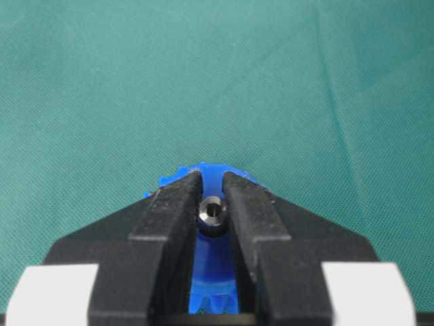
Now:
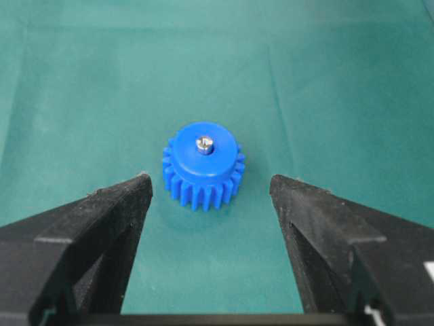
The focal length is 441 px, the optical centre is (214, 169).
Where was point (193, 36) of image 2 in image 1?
out of view
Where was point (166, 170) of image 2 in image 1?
hidden
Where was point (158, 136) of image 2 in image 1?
[130, 173]
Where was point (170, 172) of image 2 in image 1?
hidden
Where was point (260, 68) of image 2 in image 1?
[303, 45]
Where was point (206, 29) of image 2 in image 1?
out of view
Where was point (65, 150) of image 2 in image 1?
out of view
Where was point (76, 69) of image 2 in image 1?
out of view
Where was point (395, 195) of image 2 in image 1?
out of view
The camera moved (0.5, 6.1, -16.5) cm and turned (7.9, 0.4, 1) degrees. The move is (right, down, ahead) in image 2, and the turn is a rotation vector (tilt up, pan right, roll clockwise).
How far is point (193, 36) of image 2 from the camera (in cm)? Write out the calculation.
Match in image 1: out of view, so can't triangulate
Depth by eye ≈ 45.1 cm
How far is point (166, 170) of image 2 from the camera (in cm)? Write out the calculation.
Match in image 1: hidden, so can't triangulate
Depth by eye ≈ 33.3 cm
